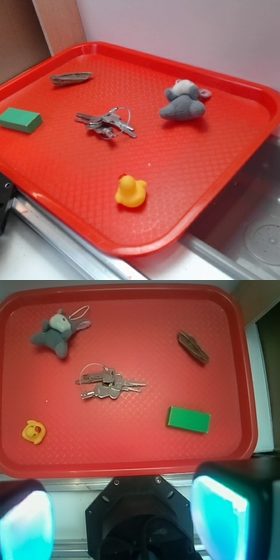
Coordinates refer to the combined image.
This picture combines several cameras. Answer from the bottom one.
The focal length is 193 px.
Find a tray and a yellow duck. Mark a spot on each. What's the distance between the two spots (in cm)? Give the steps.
Tray: at (121, 454), depth: about 29.4 cm
Yellow duck: at (34, 432), depth: about 27.9 cm
Difference in the image plane: about 13.2 cm
Depth difference = 29.4 - 27.9 = 1.5 cm
Total distance = sqrt(difference in the image plane^2 + depth difference^2) = sqrt(13.2^2 + 1.5^2) = 13.3 cm
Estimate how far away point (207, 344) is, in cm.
31.2
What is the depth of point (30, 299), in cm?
30.4
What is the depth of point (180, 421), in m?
0.289
